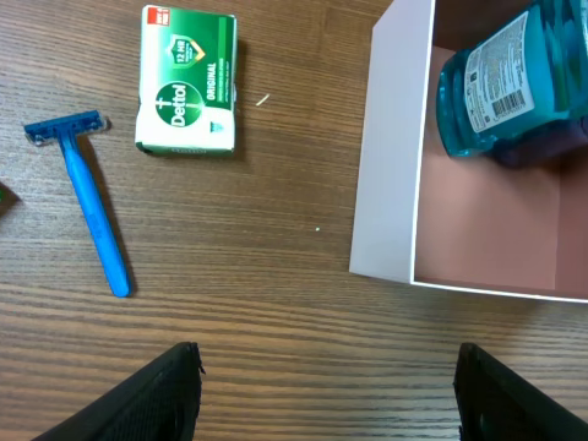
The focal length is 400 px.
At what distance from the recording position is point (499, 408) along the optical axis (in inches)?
2.67

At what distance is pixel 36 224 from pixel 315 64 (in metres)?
0.21

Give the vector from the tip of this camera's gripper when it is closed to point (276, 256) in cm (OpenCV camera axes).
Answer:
(-1.9, -0.9, 18.2)

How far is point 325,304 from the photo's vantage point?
0.922ft

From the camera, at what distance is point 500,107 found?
0.24 metres

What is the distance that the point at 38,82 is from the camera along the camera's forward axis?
0.843 ft

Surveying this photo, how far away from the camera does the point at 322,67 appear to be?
293 millimetres

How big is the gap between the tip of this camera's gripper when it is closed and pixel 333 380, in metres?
0.20

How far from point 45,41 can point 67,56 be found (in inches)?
0.59

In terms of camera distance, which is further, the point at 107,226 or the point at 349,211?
the point at 349,211

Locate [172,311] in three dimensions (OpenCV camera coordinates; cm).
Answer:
(-7.7, 5.8, 26.2)

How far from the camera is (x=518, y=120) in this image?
0.768ft

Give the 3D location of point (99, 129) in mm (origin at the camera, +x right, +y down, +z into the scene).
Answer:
(-121, -57, 261)

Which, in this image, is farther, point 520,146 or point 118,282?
point 520,146

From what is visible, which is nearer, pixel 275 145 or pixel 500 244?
pixel 275 145

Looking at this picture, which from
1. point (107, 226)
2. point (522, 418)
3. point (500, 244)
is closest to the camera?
point (522, 418)

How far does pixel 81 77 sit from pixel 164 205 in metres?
0.10

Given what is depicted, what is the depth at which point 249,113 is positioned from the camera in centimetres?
28.1

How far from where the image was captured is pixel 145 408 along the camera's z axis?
0.233 ft

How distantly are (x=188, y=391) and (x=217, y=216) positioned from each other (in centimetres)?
18.8

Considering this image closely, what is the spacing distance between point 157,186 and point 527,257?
29.2 centimetres

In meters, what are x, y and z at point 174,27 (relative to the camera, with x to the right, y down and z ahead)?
(-0.072, -0.117, 0.247)

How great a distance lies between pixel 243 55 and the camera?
0.28 m

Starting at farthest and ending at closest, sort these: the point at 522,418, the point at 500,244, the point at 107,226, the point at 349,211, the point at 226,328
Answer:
the point at 500,244 > the point at 349,211 > the point at 226,328 > the point at 107,226 > the point at 522,418

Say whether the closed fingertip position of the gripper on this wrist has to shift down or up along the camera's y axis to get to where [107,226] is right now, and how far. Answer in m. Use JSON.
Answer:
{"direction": "up", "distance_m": 0.031}

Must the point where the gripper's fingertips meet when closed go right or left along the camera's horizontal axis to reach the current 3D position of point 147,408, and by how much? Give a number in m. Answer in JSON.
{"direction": "left", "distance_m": 0.033}

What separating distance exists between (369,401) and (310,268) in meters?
0.11
